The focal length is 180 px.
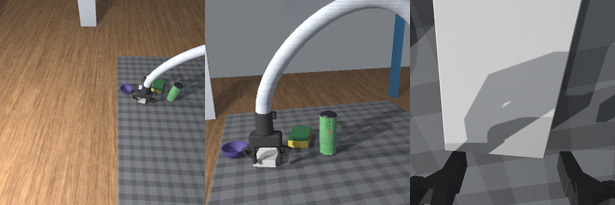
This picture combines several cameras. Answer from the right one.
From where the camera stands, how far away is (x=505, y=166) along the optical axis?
0.155m

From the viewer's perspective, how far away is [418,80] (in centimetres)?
11.9

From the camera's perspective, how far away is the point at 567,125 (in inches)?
5.36

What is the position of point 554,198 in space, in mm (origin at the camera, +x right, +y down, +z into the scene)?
(39, 91, 174)

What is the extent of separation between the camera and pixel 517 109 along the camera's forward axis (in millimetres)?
104

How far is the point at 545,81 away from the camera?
9.7cm

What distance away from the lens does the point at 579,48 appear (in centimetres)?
11.1

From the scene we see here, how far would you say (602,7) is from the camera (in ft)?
0.332

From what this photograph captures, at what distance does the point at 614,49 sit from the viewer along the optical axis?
111 millimetres

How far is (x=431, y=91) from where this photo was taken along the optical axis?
0.123 meters
